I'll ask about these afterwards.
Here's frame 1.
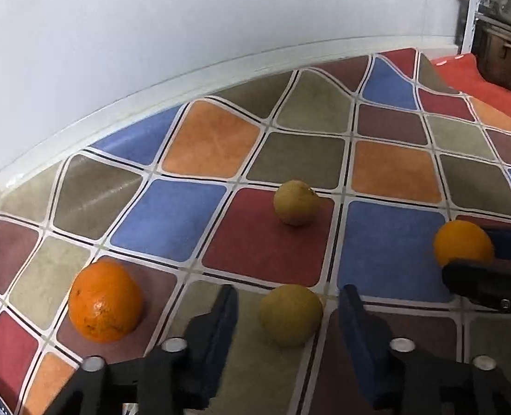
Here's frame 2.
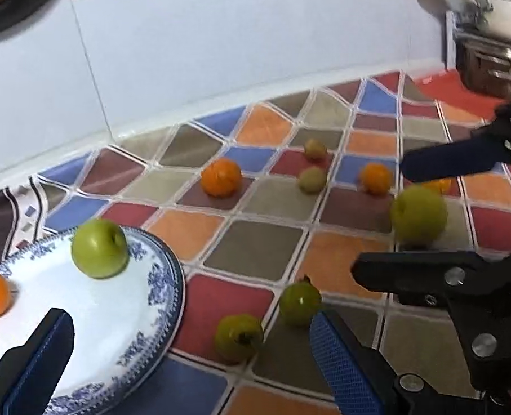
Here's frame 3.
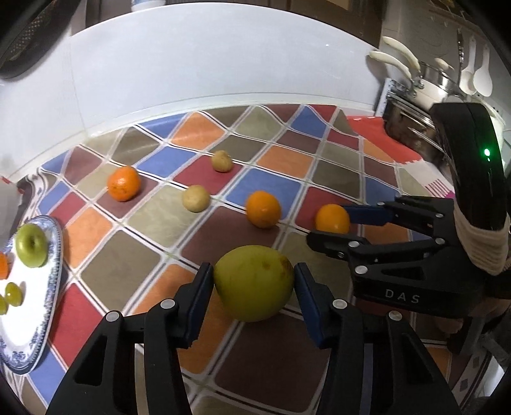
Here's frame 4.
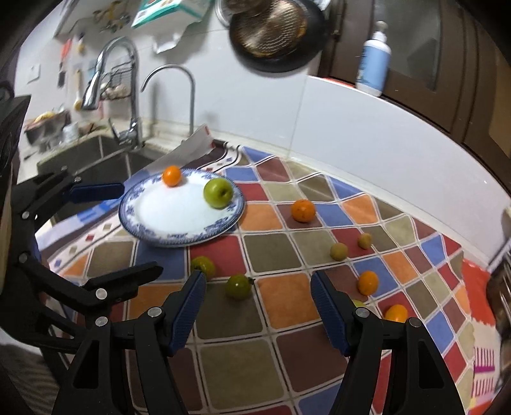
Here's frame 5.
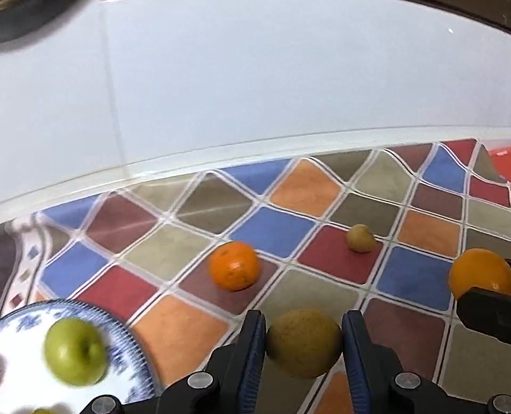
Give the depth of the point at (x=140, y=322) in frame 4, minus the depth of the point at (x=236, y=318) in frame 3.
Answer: -46 millimetres
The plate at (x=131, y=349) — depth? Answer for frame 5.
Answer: 207 millimetres
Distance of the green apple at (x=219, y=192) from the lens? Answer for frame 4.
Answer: 302 millimetres
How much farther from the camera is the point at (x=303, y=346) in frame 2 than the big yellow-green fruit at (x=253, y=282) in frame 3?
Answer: 108 millimetres
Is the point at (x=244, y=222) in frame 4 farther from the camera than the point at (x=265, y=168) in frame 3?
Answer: Yep
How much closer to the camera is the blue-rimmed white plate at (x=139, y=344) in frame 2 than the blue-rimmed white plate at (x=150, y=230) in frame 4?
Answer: 51 millimetres
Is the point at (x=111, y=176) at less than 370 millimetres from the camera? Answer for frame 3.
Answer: Yep
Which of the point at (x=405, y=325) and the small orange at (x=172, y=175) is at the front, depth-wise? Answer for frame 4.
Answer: The point at (x=405, y=325)
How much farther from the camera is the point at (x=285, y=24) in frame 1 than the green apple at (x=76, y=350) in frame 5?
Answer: 71 millimetres
